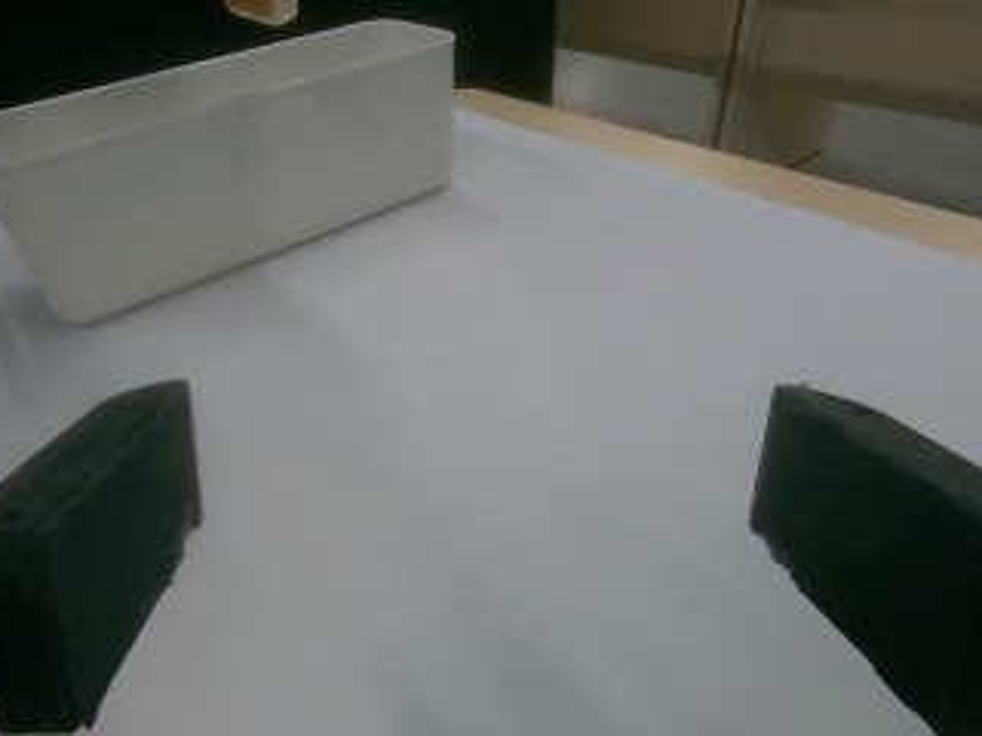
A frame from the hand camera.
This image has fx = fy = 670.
From one end to the other, the white bin is roughly 10.0 in.
